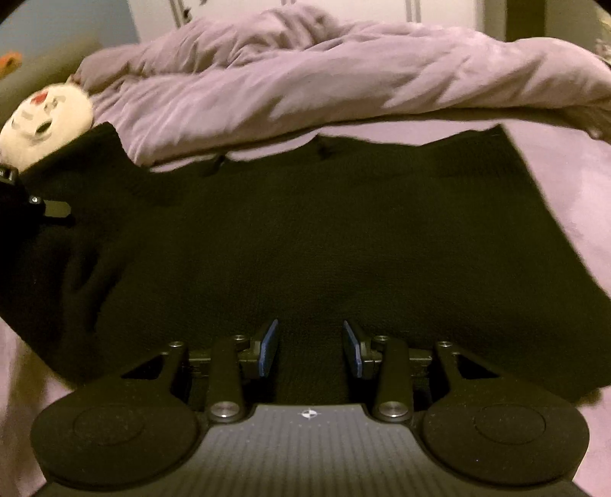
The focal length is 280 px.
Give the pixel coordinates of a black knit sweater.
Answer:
[325, 237]

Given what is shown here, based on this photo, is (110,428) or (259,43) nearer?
(110,428)

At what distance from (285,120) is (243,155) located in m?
0.083

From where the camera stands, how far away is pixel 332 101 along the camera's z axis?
1.227 ft

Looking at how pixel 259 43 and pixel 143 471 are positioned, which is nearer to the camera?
pixel 143 471

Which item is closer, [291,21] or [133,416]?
[133,416]

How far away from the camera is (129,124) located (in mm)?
428

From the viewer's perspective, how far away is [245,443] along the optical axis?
0.047 m

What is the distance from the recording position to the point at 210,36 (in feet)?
1.843

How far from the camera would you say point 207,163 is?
1.199 ft

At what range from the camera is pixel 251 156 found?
400 millimetres

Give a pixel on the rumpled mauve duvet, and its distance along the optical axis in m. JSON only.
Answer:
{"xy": [306, 84], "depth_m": 0.367}

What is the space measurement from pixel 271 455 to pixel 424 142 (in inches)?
15.55

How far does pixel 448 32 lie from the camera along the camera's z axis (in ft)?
1.848

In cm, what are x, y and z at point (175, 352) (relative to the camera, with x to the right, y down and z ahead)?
(-4.3, 3.0, 8.2)

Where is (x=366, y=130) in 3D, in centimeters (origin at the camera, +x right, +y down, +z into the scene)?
(8.3, -18.9, 38.4)

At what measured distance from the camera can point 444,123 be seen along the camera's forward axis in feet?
1.227

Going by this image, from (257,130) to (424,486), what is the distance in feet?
1.486

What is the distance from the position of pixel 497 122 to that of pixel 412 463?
0.516m
